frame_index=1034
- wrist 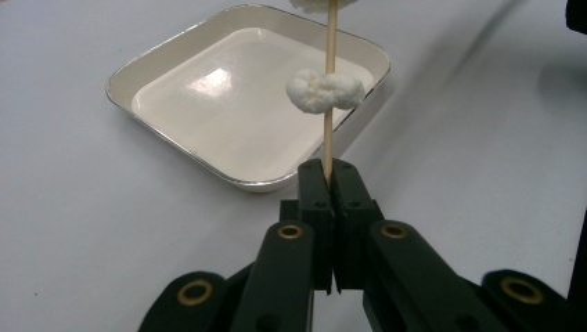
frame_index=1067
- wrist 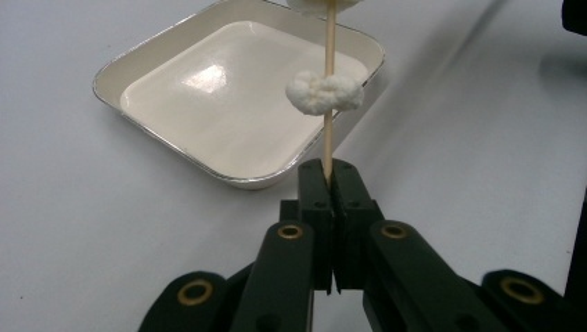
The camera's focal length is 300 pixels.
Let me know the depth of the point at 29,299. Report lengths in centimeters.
12.8
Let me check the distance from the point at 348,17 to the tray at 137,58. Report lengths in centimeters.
17.8
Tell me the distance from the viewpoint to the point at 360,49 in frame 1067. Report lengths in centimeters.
21.7
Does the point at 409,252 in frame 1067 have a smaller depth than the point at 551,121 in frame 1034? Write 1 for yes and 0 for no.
1
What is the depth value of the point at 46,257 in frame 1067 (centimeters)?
13.9
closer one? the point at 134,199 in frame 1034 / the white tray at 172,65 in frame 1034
point at 134,199 in frame 1034
